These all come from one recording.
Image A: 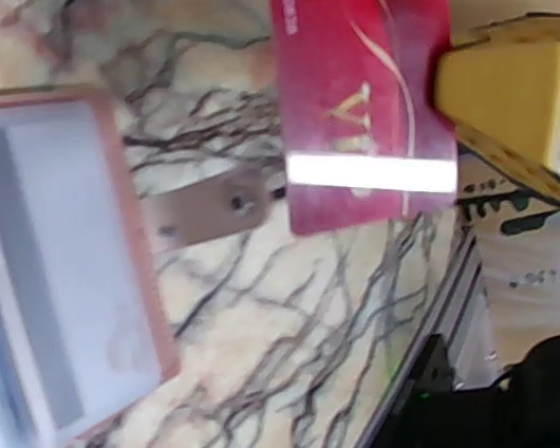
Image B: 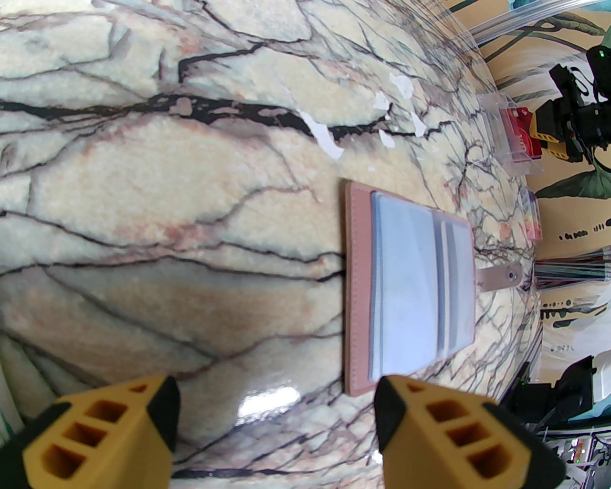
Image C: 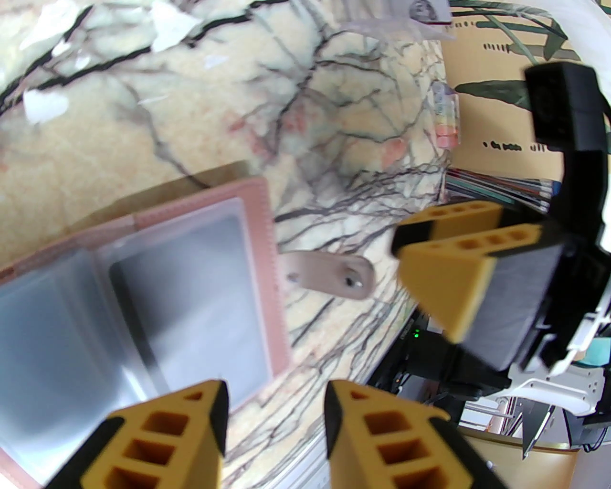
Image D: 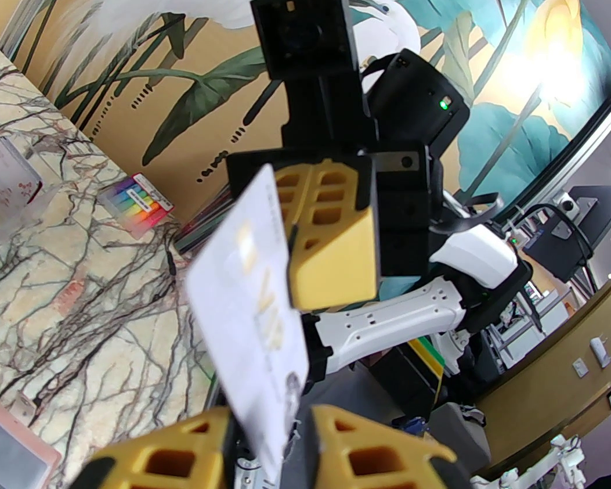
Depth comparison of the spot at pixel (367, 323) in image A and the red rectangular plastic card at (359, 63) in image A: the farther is the spot at pixel (367, 323) in image A.
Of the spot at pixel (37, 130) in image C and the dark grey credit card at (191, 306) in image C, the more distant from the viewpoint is the dark grey credit card at (191, 306) in image C.
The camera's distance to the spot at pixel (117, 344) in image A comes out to 21.0 cm.
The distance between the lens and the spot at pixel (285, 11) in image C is 13.6 cm.
